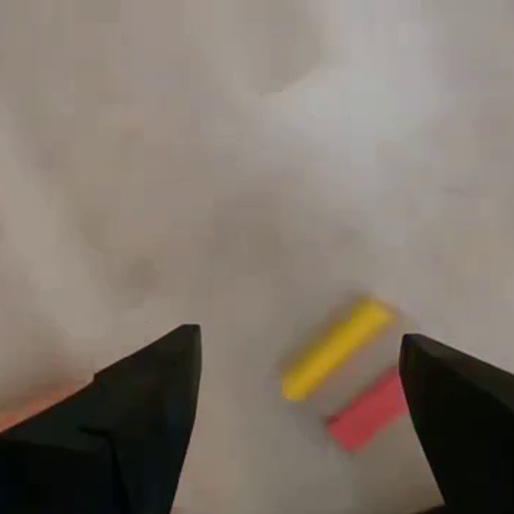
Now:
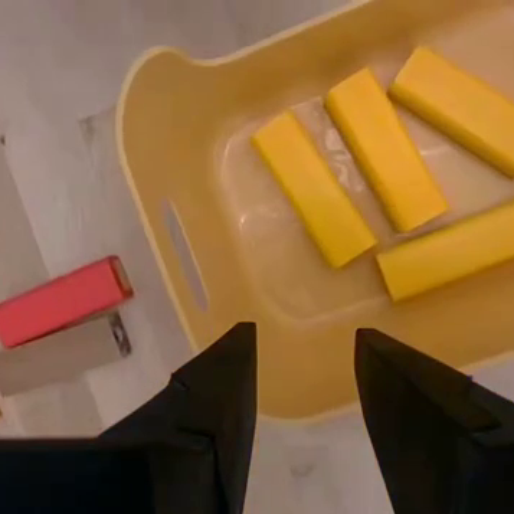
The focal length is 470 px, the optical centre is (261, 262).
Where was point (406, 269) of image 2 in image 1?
out of view
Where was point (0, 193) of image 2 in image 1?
out of view
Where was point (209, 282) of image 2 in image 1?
out of view
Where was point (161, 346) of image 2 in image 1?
out of view
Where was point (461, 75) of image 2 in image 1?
out of view
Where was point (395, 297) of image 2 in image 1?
out of view
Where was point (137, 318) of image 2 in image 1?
out of view
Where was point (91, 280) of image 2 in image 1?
out of view
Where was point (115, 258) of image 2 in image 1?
out of view
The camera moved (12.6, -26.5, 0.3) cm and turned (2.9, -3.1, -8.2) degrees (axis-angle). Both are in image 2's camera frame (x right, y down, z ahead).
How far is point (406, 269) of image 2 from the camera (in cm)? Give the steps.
In image 1: out of view, so can't triangulate
Depth by eye ≈ 21.8 cm
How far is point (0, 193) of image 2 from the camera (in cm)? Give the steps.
In image 1: out of view, so can't triangulate
Depth by eye ≈ 25.7 cm
